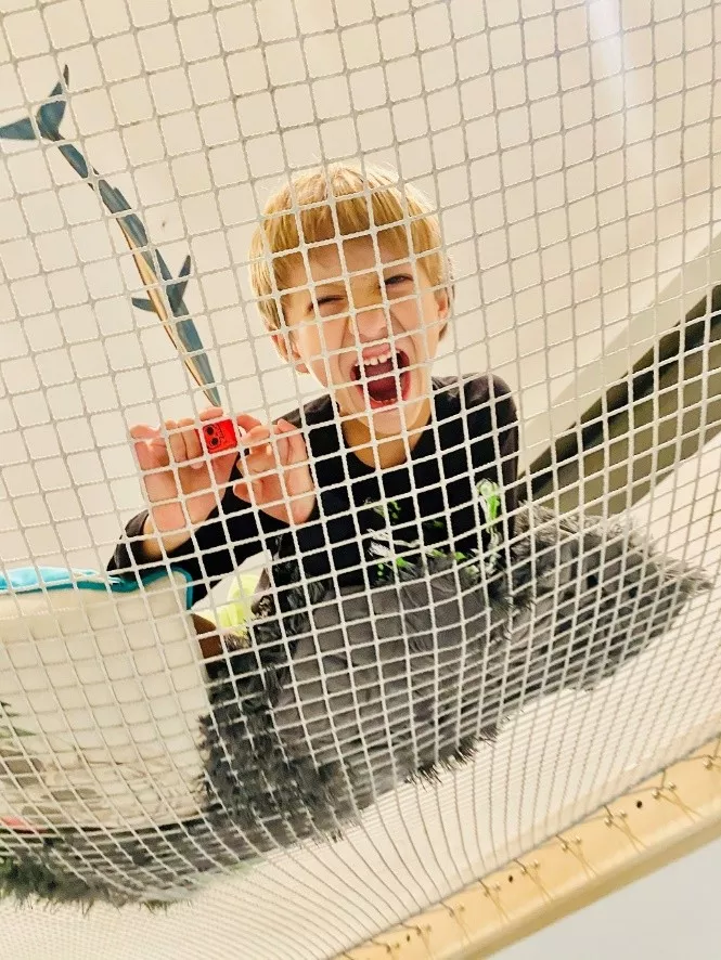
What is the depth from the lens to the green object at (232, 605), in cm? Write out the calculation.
Edge pixels: (260, 573), (214, 624)
True span parallel to the image plane ≈ 3.2 cm
Apparent span = √((260 - 214)² + (624 - 573)²) = 69 px
Focal length ≈ 820 px
Depth = focal length × true span / apparent span = 820 × 3.2 / 69 = 38.0 cm
